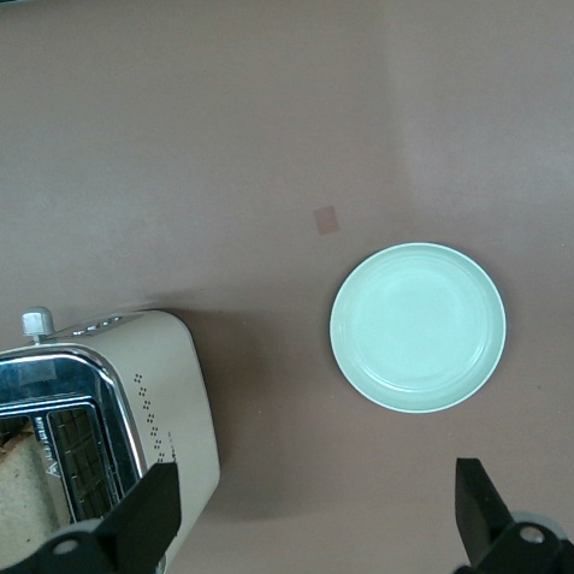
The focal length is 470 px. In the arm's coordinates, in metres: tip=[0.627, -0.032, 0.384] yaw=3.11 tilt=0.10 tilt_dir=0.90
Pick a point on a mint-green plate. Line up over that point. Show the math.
Mint-green plate: pixel (416, 315)
Spot straight below the gripper: (362, 292)
Error right in the picture ~ 0.063 m
Error up in the picture ~ -0.030 m
Picture right, in the arm's axes = (cos(yaw), sin(yaw)) = (cos(3.11), sin(3.11)) = (-1.000, 0.032)
Picture up, in the arm's axes = (-sin(yaw), cos(yaw)) = (-0.032, -1.000)
Move = error right * picture right + error up * picture up = 0.063 * (-1.000, 0.032) + (-0.030) * (-0.032, -1.000) = (-0.062, 0.032) m
New position = tip + move = (0.627, -0.032) + (-0.062, 0.032) = (0.565, 0.000) m
Distance to move = sqrt((-0.062)**2 + 0.032**2) = 0.070 m
Lined up before moving (within 0.02 m)? 0.070 >= 0.02, so no
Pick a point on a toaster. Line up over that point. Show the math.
Toaster: pixel (107, 390)
Spot straight below the gripper: (362, 292)
Error right in the picture ~ -0.209 m
Error up in the picture ~ -0.055 m
Picture right, in the arm's axes = (cos(yaw), sin(yaw)) = (cos(3.11), sin(3.11)) = (-1.000, 0.032)
Picture up, in the arm's axes = (-sin(yaw), cos(yaw)) = (-0.032, -1.000)
Move = error right * picture right + error up * picture up = -0.209 * (-1.000, 0.032) + (-0.055) * (-0.032, -1.000) = (0.211, 0.048) m
New position = tip + move = (0.627, -0.032) + (0.211, 0.048) = (0.838, 0.016) m
Distance to move = sqrt(0.211**2 + 0.048**2) = 0.216 m
Lined up before moving (within 0.02 m)? 0.216 >= 0.02, so no
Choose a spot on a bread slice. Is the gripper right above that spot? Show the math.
Bread slice: pixel (7, 508)
Spot straight below the gripper: (362, 292)
Error right in the picture ~ -0.292 m
Error up in the picture ~ -0.150 m
Picture right, in the arm's axes = (cos(yaw), sin(yaw)) = (cos(3.11), sin(3.11)) = (-1.000, 0.032)
Picture up, in the arm's axes = (-sin(yaw), cos(yaw)) = (-0.032, -1.000)
Move = error right * picture right + error up * picture up = -0.292 * (-1.000, 0.032) + (-0.150) * (-0.032, -1.000) = (0.297, 0.141) m
New position = tip + move = (0.627, -0.032) + (0.297, 0.141) = (0.924, 0.109) m
Distance to move = sqrt(0.297**2 + 0.141**2) = 0.329 m
Lined up (within 0.02 m)? 0.329 >= 0.02, so no
